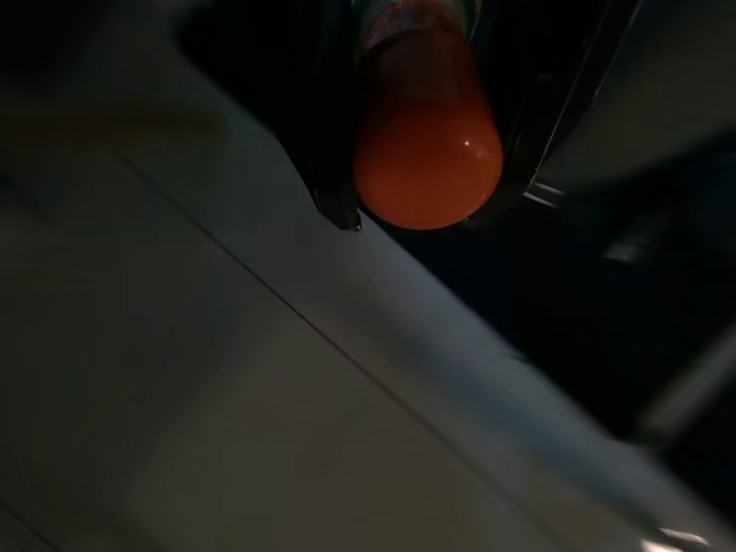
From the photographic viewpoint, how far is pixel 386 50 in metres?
0.081

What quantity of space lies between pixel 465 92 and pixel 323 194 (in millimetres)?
29

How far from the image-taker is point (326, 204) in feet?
0.277

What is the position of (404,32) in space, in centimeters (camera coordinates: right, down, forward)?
(0.6, -4.2, 8.2)

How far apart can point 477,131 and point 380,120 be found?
1.5 centimetres

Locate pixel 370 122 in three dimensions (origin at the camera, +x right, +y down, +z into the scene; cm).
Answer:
(0.0, -2.3, 7.3)

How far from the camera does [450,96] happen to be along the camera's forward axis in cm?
7.0

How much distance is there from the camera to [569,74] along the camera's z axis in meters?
0.065

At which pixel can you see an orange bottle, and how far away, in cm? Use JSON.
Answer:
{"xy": [426, 128], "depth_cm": 6.8}

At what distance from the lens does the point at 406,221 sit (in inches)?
3.01

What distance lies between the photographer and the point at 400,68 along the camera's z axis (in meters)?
0.076

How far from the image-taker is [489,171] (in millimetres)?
71

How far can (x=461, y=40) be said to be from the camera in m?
0.081

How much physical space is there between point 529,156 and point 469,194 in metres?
0.014

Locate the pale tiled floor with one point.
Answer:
[173, 381]
